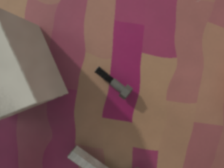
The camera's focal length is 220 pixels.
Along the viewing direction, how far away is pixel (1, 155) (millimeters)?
Depth: 122 millimeters.

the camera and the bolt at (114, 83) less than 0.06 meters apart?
no

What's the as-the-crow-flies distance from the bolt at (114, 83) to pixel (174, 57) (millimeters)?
Roughly 32 millimeters.

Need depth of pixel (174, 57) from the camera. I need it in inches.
4.3 inches from the camera.

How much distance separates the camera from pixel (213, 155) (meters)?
Roughly 0.108 meters from the viewpoint.

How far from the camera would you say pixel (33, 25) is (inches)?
Pixel (33, 25) sits about 4.3 inches away.

